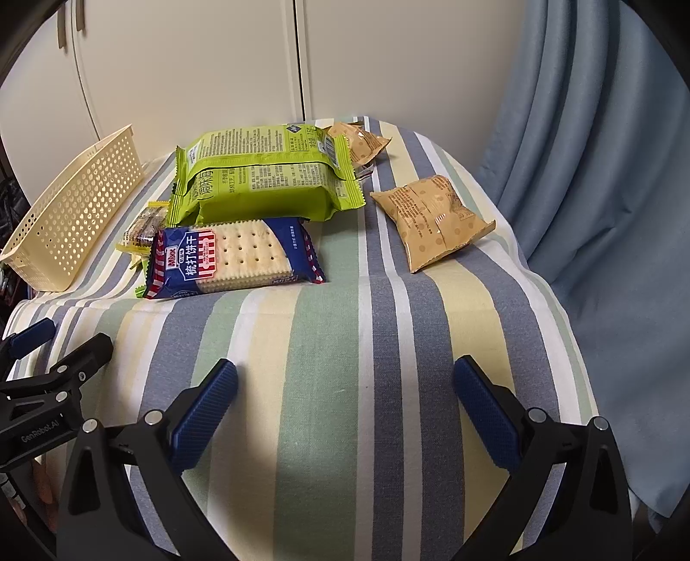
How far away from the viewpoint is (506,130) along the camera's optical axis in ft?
1.014

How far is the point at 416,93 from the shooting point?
1.181 feet

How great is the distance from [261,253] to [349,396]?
0.102m

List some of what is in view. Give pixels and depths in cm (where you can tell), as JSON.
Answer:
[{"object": "large green bag", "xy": [263, 173], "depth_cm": 15.6}, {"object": "blue cracker pack", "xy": [233, 259], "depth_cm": 15.2}, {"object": "blue curtain", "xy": [604, 173]}, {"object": "cream perforated basket", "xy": [73, 212]}]

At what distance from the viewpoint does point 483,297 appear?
0.434ft

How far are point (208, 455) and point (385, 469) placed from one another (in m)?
0.073

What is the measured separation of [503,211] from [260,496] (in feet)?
1.567

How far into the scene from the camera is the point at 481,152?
1.487 ft

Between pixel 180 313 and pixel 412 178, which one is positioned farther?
pixel 412 178

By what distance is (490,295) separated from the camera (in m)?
0.134

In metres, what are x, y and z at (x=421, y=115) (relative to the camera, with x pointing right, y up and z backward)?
(0.141, 0.304, -0.394)

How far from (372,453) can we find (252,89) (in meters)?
0.485

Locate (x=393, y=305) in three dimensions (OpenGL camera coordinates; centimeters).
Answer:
(2.4, -1.0, -12.7)

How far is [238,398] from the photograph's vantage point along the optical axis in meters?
0.100

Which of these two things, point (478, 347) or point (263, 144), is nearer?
point (478, 347)

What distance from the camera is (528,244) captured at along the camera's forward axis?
35.7cm

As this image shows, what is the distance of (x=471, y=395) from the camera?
0.087 metres

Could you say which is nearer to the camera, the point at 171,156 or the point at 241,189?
the point at 241,189
